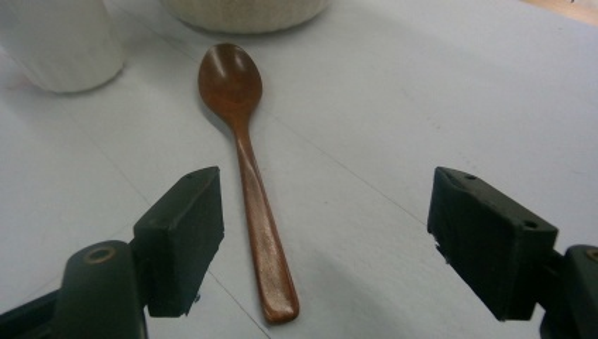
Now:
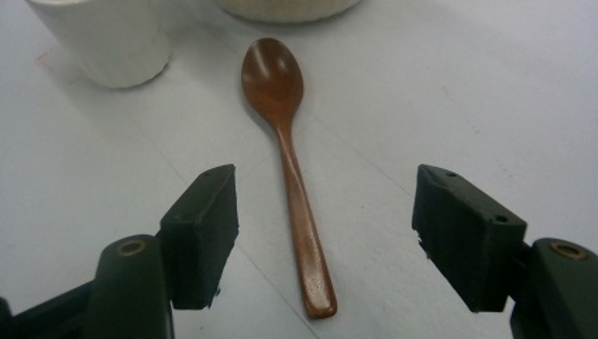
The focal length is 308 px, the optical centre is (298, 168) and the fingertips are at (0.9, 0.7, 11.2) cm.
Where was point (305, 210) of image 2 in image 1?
[262, 207]
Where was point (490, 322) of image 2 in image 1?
[472, 318]
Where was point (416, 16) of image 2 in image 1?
[372, 28]
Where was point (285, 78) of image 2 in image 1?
[244, 81]
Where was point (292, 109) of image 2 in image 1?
[251, 110]
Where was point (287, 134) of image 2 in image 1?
[244, 134]
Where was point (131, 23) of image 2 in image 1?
[78, 21]
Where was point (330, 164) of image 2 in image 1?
[291, 162]
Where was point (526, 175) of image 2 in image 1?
[490, 166]
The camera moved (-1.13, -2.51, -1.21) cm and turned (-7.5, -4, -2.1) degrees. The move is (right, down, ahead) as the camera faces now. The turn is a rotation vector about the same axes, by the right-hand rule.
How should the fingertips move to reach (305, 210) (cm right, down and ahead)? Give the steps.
Same point in image 1: (262, 207)
Lens distortion: small
Without the rotation = (262, 207) rotated by (7.5, 4, 2.1) degrees = (283, 165)
Shift in y = 165 - 210 = -45 px
Pixels from centre = 165 - 168 = -3 px
Depth = (focal length × move down - pixels from centre × move ahead) / shift = (308 × (-2.51) - (-3) × (-1.21)) / (-45) = (-773.08 - 3.63) / (-45) = -776.71 / (-45) = 17.3 cm
Right of the camera = (x - centre x) × depth / focal length = (305 - 298) × 17.3 / 308 = 0.4 cm
Down from the camera = (y - centre y) × depth / focal length = (210 - 168) × 17.3 / 308 = 2.4 cm
Offset = (right, down, depth) - fingertips = (0.4, 2.4, 17.3) - (0.9, 0.7, 11.2) = (-0.5, 1.7, 6.1) cm
Between the fingers? no
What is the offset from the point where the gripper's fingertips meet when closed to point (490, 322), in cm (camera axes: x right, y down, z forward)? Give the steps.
Same point in image 1: (472, 318)
Lens distortion: small
Without the rotation = (472, 318) rotated by (7.5, 4, 2.1) degrees = (486, 282)
Shift in y = 282 - 322 = -40 px
Pixels from centre = 282 - 168 = 114 px
Depth = (focal length × move down - pixels from centre × move ahead) / shift = (308 × (-2.51) - 114 × (-1.21)) / (-40) = (-773.08 - (-137.94)) / (-40) = -635.14 / (-40) = 15.9 cm
Right of the camera = (x - centre x) × depth / focal length = (490 - 298) × 15.9 / 308 = 9.9 cm
Down from the camera = (y - centre y) × depth / focal length = (322 - 168) × 15.9 / 308 = 7.9 cm
Offset = (right, down, depth) - fingertips = (9.9, 7.9, 15.9) - (0.9, 0.7, 11.2) = (9.0, 7.2, 4.7) cm
Between the fingers? no
